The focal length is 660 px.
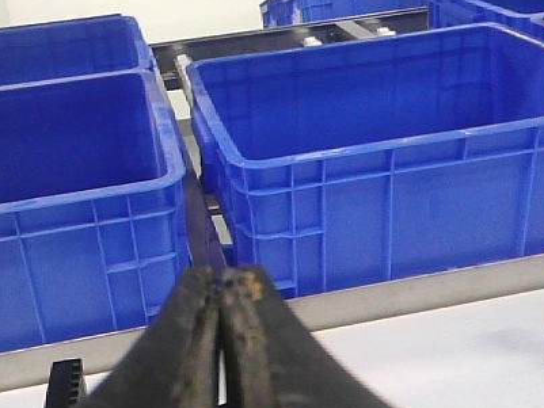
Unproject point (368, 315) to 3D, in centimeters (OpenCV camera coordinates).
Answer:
(9.3, 10.8, 67.3)

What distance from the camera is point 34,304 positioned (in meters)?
0.590

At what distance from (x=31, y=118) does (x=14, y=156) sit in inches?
2.24

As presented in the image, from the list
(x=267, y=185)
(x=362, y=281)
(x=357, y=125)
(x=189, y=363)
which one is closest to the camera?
(x=189, y=363)

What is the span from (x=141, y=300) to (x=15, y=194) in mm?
339

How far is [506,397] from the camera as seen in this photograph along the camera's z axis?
0.555 metres

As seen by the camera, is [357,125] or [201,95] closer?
[201,95]

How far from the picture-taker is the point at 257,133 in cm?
89.5

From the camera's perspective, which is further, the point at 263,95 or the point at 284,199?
the point at 263,95

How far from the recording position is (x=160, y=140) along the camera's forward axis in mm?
645

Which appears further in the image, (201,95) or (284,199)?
(201,95)

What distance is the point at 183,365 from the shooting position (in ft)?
0.277

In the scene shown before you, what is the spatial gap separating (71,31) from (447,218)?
73.0 centimetres

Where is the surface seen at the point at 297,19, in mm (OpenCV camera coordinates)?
(80, -567, 2026)

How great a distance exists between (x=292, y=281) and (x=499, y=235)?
0.698 feet

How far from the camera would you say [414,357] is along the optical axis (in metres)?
0.614

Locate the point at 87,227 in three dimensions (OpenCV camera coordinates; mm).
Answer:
(-158, 20, 563)

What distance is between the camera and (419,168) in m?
0.620

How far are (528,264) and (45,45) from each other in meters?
0.815

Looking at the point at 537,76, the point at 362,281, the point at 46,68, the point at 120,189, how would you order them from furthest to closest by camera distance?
the point at 46,68 → the point at 537,76 → the point at 362,281 → the point at 120,189

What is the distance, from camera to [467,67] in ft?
3.062

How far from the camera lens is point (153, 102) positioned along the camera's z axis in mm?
727

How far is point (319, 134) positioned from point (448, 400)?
44.6 centimetres
